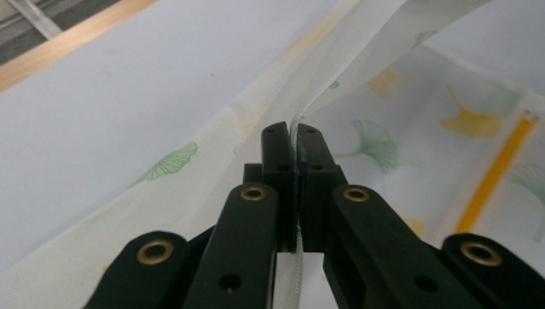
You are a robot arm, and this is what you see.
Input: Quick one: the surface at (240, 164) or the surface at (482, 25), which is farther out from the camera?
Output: the surface at (482, 25)
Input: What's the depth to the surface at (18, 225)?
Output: 0.214 metres
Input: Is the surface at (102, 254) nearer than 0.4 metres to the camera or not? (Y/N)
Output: Y
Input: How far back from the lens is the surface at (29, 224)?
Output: 0.215 metres
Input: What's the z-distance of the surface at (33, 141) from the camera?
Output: 0.248 metres
